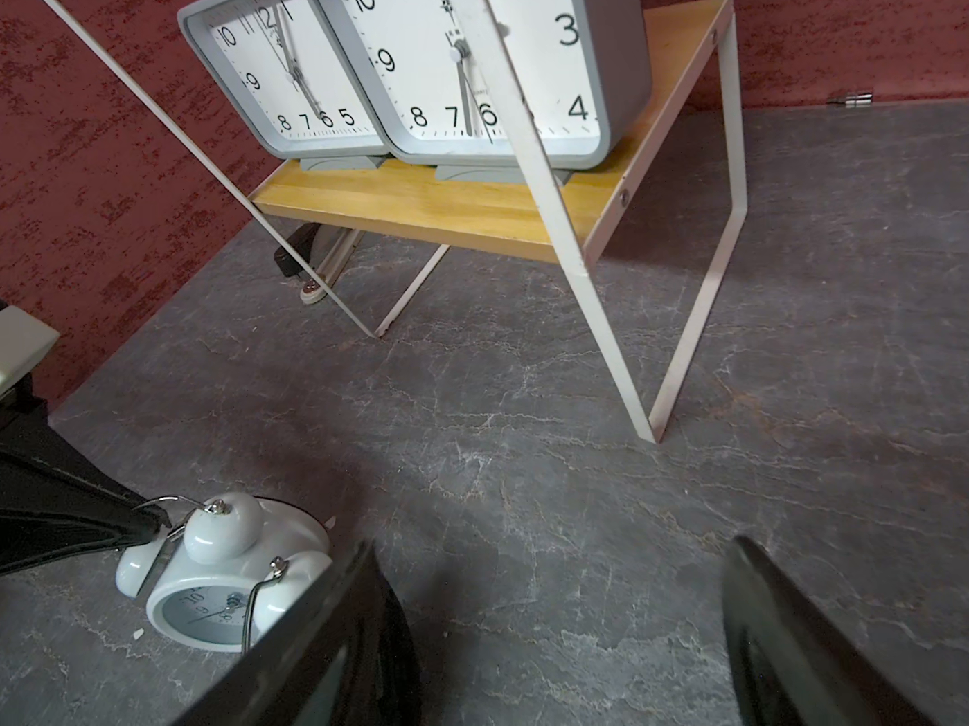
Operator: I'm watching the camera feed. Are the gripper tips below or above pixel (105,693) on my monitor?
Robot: In the photo, the gripper tips are above pixel (105,693).
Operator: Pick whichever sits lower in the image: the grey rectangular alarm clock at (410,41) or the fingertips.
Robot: In the image, the fingertips appear lower than the grey rectangular alarm clock at (410,41).
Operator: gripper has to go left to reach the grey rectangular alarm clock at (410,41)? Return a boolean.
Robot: true
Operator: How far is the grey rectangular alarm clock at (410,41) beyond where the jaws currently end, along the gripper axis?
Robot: 18.8 cm ahead.
